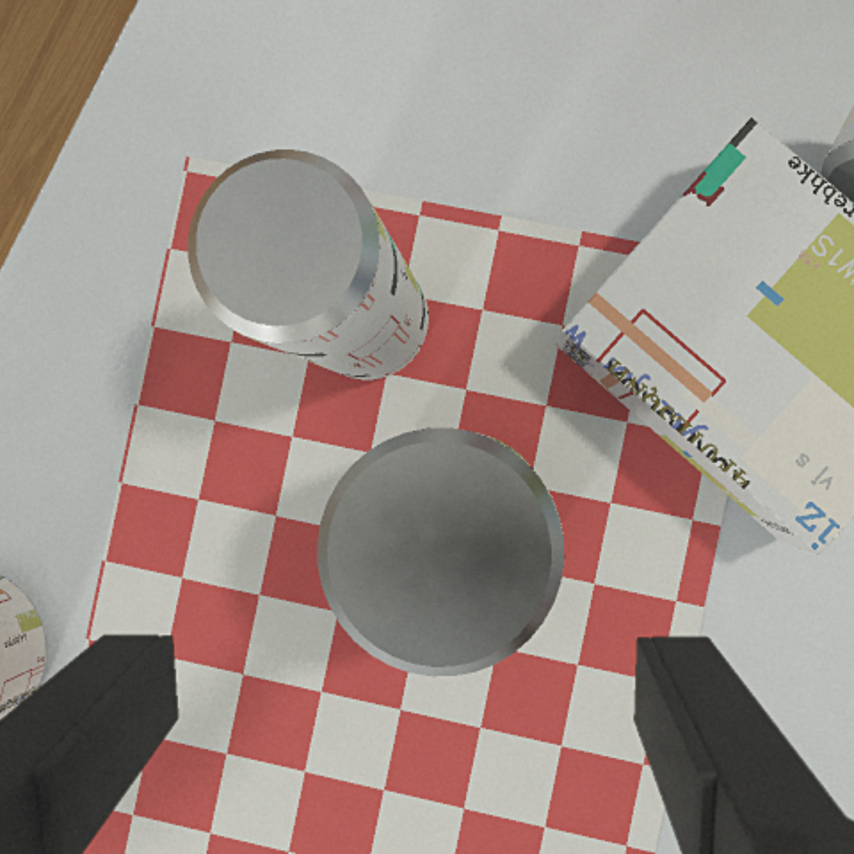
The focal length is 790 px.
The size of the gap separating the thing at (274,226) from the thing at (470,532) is 3.1 cm.
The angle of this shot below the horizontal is 84 degrees.
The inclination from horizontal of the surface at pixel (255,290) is 0 degrees.
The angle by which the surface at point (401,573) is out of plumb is 90 degrees.
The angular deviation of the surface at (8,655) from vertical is 0 degrees.
